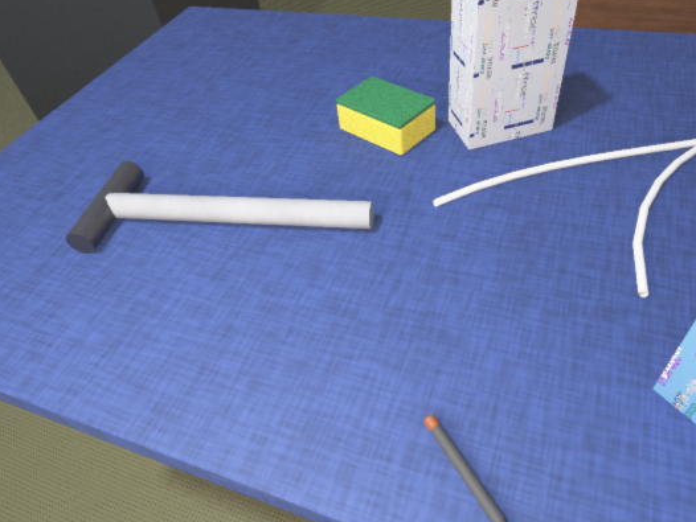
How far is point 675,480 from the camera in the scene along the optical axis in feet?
1.00

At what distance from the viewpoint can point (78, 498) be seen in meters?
1.16

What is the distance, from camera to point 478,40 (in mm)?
468

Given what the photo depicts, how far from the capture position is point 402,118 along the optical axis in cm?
53.8

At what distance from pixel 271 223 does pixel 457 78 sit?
0.780 feet

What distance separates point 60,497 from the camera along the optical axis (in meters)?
1.17

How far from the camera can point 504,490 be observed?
1.030 ft

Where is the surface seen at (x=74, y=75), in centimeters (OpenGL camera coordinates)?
(-88.2, 59.7, -174.0)

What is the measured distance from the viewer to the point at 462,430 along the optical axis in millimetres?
343

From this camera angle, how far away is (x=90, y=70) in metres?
1.69

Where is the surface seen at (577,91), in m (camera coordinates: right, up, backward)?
(0.262, 0.192, -0.602)

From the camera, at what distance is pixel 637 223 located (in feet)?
1.47

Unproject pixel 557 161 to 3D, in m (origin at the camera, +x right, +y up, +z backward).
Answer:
(0.204, 0.096, -0.511)

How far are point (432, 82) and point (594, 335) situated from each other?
0.39m
